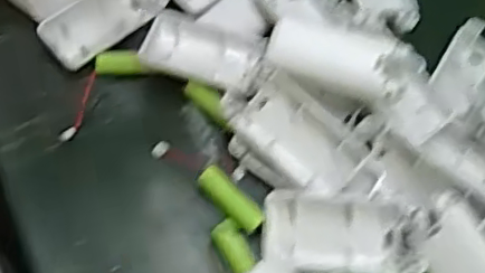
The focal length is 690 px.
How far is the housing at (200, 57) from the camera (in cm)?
49.1
